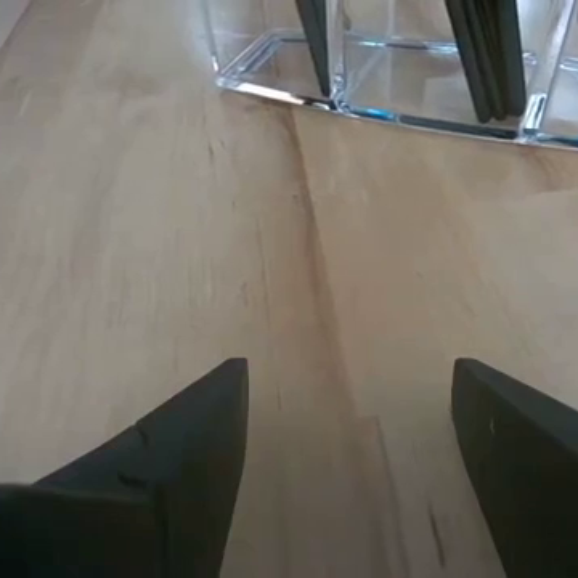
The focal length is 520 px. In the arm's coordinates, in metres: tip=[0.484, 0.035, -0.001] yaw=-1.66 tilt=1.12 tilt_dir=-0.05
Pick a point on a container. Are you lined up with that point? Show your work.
Container: pixel (471, 97)
Where the gripper would land, going straight down: (357, 409)
Gap right in the image ≈ 0.048 m
Gap up in the image ≈ 0.117 m
Image right, in the arm's axes = (cos(yaw), sin(yaw)) = (cos(-1.66), sin(-1.66)) = (-0.089, -0.996)
Image up, in the arm's axes = (-sin(yaw), cos(yaw)) = (0.996, -0.089)
Move = gap right × image right + gap up × image up = 0.048 × (-0.089, -0.996) + 0.117 × (0.996, -0.089) = (0.112, -0.058) m
New position = tip + move = (0.484, 0.035) + (0.112, -0.058) = (0.596, -0.023) m
Distance to move = √(0.112² + (-0.058)²) = 0.126 m
Lined up (within 0.02 m)? 0.126 ≥ 0.02, so no
